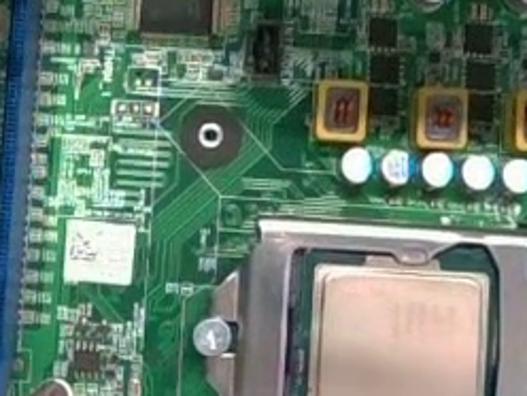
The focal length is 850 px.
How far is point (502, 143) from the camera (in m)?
0.158
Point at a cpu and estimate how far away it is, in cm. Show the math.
Position in the image: (400, 348)
Opposite edges: (313, 349), (485, 354)
Apparent span = √((485 − 313)² + (354 − 349)²) = 172 px
True span ≈ 3.2 cm
Depth = focal length × true span ÷ apparent span = 850 × 3.2 ÷ 172 = 15.8 cm
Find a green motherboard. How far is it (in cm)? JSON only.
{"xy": [260, 54], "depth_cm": 15.8}
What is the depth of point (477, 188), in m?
0.153
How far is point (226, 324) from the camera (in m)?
0.158
